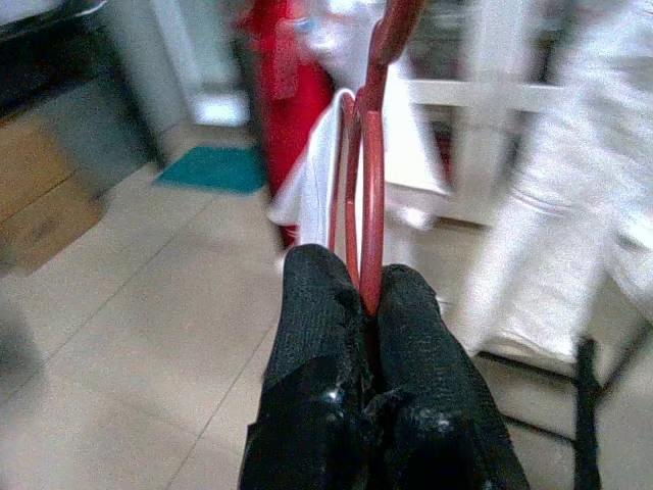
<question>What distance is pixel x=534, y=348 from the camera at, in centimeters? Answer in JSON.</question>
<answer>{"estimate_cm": 49.9}</answer>
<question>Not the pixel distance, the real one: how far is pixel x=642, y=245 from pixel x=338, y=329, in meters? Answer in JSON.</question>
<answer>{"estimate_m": 0.557}</answer>
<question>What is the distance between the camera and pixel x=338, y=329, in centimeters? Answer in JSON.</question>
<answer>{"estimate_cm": 6.4}</answer>
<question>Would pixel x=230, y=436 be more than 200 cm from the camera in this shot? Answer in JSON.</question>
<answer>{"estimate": false}</answer>
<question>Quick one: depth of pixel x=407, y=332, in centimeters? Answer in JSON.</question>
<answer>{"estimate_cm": 6.8}</answer>
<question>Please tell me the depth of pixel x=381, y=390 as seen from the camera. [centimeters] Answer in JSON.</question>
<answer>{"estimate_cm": 6.4}</answer>
